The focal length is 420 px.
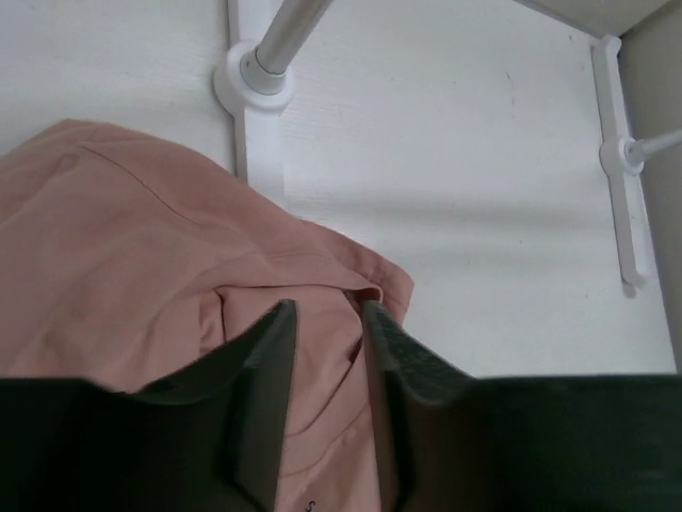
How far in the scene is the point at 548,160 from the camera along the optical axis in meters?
0.515

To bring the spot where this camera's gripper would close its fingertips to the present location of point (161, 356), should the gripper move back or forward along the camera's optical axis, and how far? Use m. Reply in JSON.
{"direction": "forward", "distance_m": 0.076}

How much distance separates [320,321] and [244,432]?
20.2 centimetres

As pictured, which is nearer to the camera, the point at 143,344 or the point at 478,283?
the point at 143,344

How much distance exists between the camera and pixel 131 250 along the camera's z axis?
22.6cm

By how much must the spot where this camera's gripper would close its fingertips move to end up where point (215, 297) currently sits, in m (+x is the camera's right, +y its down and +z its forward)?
(-0.072, 0.005, 0.105)

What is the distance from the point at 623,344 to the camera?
52.8cm

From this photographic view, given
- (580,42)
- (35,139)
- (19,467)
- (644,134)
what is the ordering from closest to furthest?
(19,467) < (35,139) < (580,42) < (644,134)

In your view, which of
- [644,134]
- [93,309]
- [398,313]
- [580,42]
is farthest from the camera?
[644,134]

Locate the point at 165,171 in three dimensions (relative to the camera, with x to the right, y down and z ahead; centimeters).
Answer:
(-11.0, -5.6, 25.5)

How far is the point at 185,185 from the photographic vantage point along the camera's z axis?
262 mm

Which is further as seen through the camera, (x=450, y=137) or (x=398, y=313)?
(x=450, y=137)

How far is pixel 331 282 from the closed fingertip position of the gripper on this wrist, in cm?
15.3

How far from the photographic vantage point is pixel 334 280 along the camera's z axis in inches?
11.99

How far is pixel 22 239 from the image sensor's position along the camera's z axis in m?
0.197

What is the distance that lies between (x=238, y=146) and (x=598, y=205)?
483mm

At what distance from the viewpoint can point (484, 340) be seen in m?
0.412

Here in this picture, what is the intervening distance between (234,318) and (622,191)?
55.3cm

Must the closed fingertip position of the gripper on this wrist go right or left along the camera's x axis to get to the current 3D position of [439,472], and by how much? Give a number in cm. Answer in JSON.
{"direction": "right", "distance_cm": 1.8}

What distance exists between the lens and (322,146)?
1.177 ft

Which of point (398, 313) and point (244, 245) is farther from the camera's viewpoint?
point (398, 313)

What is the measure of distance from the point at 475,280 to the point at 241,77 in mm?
284

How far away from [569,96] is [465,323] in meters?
0.380

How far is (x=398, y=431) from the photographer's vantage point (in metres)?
0.073

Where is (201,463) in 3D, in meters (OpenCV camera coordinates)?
(-0.021, 0.030, 0.062)

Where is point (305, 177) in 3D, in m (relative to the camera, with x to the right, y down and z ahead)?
(-0.032, -0.070, 0.345)

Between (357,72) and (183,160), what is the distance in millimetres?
208
